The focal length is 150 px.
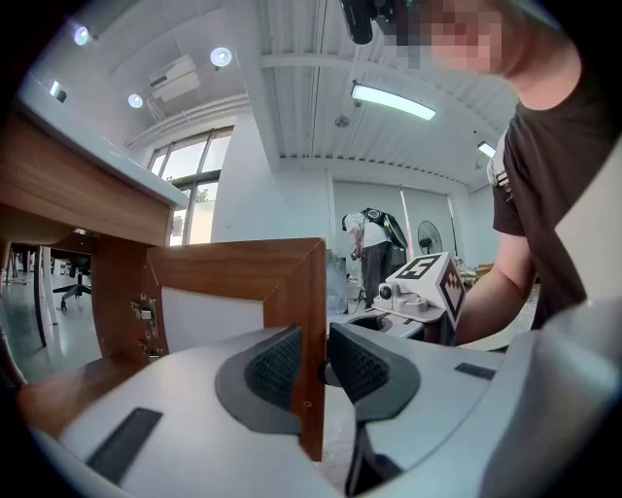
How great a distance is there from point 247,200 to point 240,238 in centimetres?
76.9

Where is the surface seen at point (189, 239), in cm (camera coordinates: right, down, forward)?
(-286.9, -25.8, 279.9)

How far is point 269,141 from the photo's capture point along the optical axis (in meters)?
1.997

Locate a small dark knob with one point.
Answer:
(322,374)

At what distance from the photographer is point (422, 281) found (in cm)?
13.6

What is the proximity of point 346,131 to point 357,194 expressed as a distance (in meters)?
1.302

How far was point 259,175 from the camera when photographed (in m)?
2.745

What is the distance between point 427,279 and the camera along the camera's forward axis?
5.20 inches

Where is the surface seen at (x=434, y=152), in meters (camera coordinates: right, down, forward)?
(2.665, -2.167, 2.299)

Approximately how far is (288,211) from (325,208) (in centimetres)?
71.4

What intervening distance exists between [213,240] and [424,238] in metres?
4.519

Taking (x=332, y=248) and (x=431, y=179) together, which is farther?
(x=431, y=179)

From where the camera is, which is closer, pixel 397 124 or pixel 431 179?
pixel 397 124

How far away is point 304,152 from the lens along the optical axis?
261.9cm

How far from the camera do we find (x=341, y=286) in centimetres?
207.6

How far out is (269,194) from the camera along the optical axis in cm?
272.3

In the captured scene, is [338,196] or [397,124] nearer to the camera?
[397,124]

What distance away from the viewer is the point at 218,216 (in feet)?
8.452
